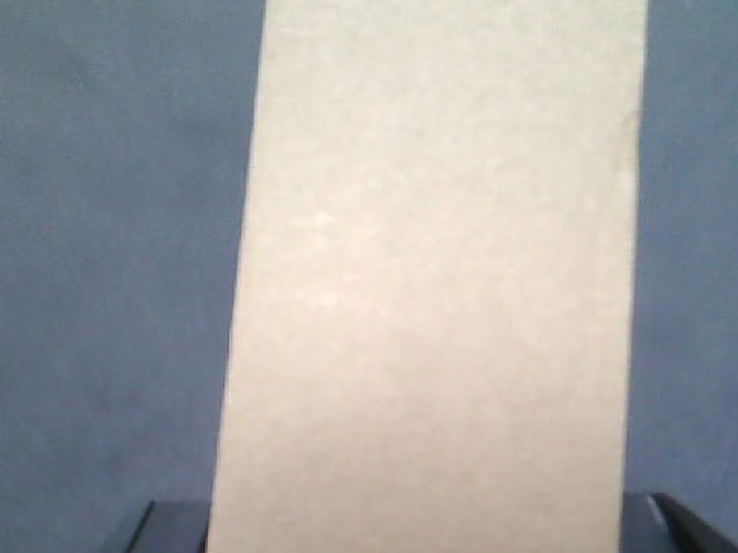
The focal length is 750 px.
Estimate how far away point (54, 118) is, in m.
0.585
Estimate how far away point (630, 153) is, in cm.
9.0
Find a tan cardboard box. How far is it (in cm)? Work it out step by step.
Pixel: (428, 350)
Edges: (231, 356), (627, 376)
Span in pixels = √((627 - 231)² + (376 - 356)²) = 397 px
True span ≈ 4.6 cm
Distance from the camera = focal length × true span / span in pixels = 750 × 4.6 / 397 = 8.7 cm
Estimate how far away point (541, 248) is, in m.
0.088
